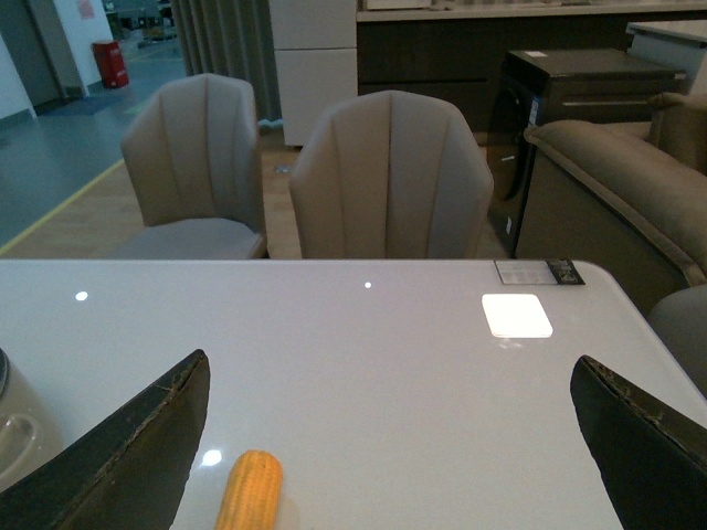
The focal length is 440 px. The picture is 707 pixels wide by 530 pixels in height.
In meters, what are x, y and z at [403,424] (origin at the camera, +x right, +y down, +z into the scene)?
(0.058, 0.181, 0.514)

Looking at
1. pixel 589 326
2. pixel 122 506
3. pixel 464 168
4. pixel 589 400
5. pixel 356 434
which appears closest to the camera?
pixel 122 506

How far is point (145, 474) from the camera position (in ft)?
0.242

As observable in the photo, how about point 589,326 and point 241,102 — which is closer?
point 589,326

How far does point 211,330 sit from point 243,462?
291mm

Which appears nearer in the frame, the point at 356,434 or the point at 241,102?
the point at 356,434

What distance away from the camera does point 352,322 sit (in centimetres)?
67.3

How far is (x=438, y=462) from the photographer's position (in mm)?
473

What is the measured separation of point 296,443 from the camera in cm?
48.8

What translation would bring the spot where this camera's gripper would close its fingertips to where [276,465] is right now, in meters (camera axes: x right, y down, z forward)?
(-0.082, 0.166, 0.322)

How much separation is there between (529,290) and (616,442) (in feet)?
2.279

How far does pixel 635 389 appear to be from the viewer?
0.281 feet

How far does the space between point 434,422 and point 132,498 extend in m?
0.487

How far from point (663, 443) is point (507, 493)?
0.431m

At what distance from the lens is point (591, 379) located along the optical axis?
0.093 metres

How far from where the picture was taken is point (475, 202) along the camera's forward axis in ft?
2.928

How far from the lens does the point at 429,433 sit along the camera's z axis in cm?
50.4

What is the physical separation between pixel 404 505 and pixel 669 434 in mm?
412

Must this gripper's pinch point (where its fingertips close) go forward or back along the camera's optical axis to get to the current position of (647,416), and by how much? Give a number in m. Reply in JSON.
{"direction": "back", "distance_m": 0.023}

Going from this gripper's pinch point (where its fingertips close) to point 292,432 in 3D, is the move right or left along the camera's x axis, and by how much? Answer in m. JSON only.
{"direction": "left", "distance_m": 0.078}

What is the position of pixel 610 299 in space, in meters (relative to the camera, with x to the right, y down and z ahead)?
(0.418, 0.048, 0.712)

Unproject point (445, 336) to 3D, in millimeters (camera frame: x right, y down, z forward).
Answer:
(135, 97, 646)

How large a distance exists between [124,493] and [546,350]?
2.081 ft

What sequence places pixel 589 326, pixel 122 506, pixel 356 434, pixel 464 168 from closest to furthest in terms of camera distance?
pixel 122 506, pixel 356 434, pixel 589 326, pixel 464 168

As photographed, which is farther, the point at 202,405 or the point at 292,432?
the point at 292,432

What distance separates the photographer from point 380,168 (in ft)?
3.312

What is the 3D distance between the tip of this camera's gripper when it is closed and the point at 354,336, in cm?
55.3
